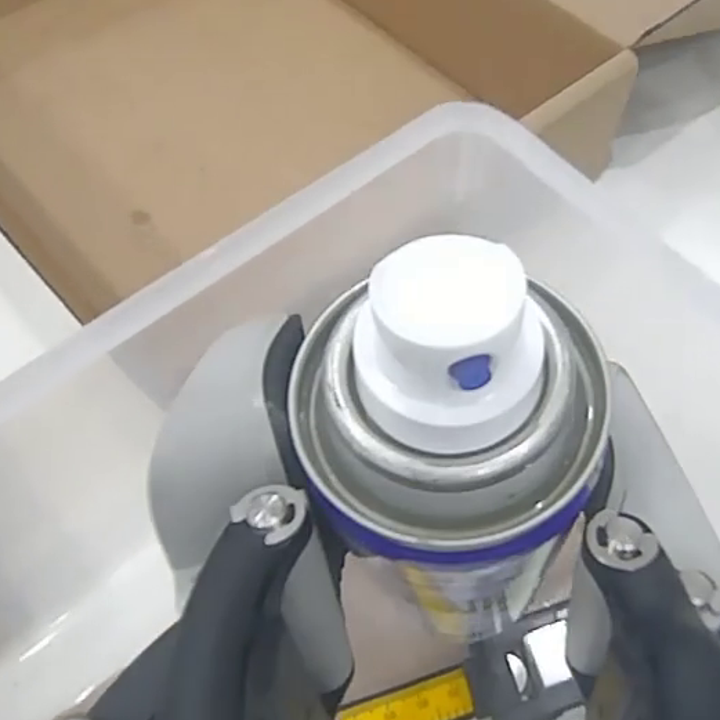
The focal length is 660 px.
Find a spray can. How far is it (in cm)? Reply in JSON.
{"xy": [451, 393], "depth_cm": 8.9}
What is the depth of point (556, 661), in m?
0.196
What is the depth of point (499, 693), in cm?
19.0
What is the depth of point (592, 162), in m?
0.287
